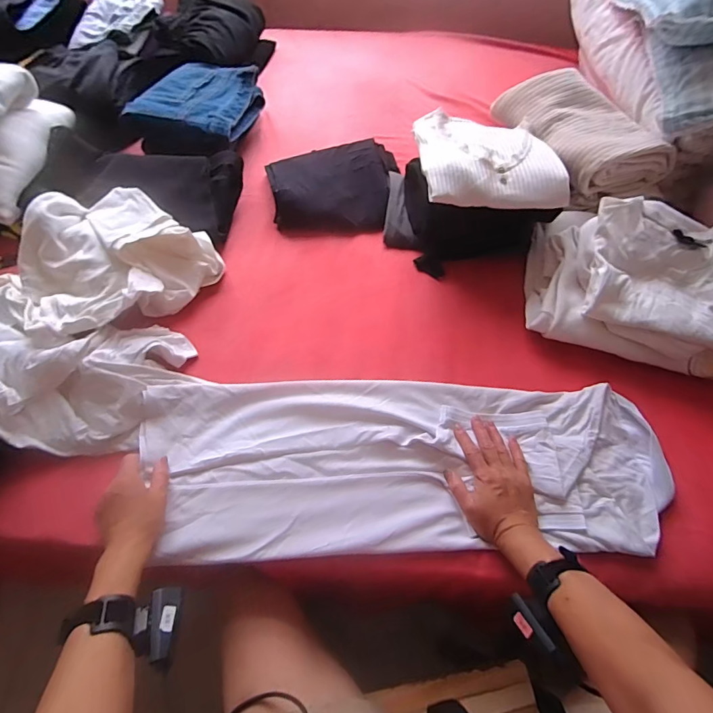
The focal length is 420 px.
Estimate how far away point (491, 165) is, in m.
0.676
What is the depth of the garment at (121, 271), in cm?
67.4
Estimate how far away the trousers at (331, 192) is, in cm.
83.3
